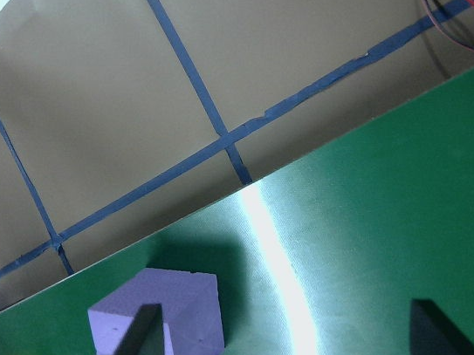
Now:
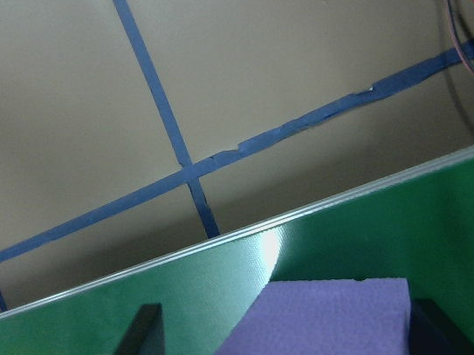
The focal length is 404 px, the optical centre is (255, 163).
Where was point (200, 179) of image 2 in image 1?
[235, 144]
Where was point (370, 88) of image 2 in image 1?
[366, 53]
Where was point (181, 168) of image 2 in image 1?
[219, 137]
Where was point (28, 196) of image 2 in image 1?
[89, 178]
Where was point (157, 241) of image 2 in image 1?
[204, 199]
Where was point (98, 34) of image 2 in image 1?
[139, 35]
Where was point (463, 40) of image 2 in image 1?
[433, 8]
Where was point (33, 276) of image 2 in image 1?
[99, 245]
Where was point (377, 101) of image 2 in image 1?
[372, 63]
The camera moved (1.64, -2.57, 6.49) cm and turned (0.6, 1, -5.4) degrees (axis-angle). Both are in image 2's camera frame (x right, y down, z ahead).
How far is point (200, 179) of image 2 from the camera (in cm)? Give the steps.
Same point in image 1: (235, 144)
Lens distortion: small
Corrected for the turn = (235, 144) rotated by (-0.6, -1, 5.4) degrees = (230, 146)
Disparity in y = 146 - 179 = -33 px
Pixels from centre = 146 - 163 = -17 px
Depth = (focal length * move down - pixels from centre * move ahead) / disparity = (404 * (-2.57) - (-17) * 6.49) / (-33) = (-1038.28 - (-110.33)) / (-33) = -927.95 / (-33) = 28.1 cm
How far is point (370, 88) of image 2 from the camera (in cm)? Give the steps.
Same point in image 1: (366, 53)
Lens distortion: small
Corrected for the turn = (366, 53) rotated by (-0.6, -1, 5.4) degrees = (368, 69)
Disparity in y = 69 - 88 = -19 px
Pixels from centre = 69 - 163 = -94 px
Depth = (focal length * move down - pixels from centre * move ahead) / disparity = (404 * (-2.57) - (-94) * 6.49) / (-19) = (-1038.28 - (-610.06)) / (-19) = -428.22 / (-19) = 22.5 cm
